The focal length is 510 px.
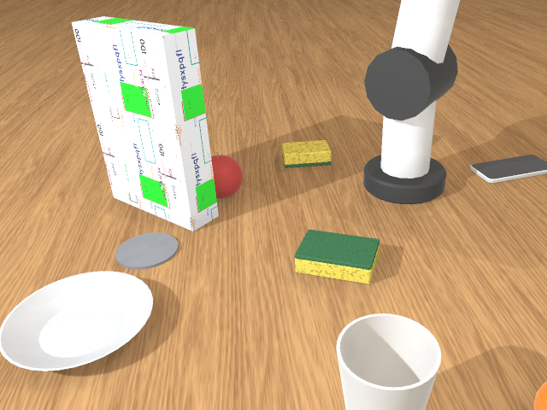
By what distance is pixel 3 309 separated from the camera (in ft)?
2.164

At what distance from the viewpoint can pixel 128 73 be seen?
2.386 feet

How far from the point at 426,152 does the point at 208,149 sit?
1.147 feet

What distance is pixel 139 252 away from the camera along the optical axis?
74.6 centimetres

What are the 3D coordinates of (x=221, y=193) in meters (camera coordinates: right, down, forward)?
(-0.085, -0.019, 0.851)

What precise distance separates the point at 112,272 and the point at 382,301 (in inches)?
13.68

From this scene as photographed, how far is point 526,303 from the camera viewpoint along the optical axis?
0.604 metres

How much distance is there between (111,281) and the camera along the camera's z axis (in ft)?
2.192

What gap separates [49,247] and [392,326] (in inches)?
21.59

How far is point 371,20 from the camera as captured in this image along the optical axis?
2.254 m

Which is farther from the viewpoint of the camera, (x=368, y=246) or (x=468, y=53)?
(x=468, y=53)

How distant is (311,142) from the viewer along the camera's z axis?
1.003m

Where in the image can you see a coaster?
(146, 250)

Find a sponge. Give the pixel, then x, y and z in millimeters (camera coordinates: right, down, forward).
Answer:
(338,256), at (85, 68, 663)

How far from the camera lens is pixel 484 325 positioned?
578mm

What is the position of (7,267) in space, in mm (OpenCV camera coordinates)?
(-372, 88, 739)

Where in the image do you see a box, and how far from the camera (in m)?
[150,116], 0.736 m

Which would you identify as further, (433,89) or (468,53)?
(468,53)

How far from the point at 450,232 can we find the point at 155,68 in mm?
480

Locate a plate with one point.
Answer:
(75,320)
